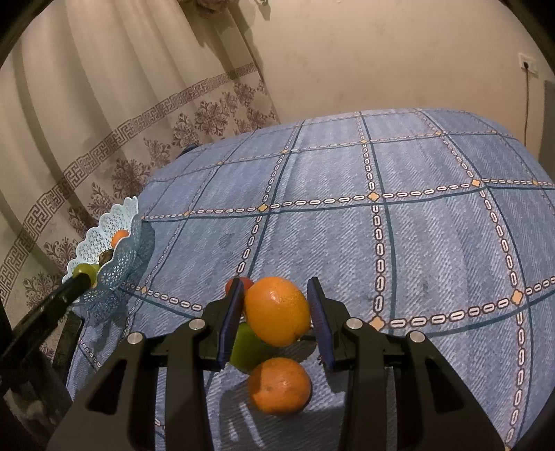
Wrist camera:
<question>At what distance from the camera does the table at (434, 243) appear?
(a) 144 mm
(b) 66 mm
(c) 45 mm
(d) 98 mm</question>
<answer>(a)</answer>
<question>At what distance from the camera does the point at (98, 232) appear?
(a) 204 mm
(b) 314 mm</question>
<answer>(b)</answer>
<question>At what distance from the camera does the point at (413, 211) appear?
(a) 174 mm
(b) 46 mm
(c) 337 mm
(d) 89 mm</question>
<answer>(a)</answer>
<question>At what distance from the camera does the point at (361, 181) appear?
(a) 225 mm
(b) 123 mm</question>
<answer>(a)</answer>
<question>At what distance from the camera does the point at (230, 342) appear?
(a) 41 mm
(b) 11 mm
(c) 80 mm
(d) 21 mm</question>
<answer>(c)</answer>
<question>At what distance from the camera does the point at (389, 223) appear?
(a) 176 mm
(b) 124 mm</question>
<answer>(a)</answer>
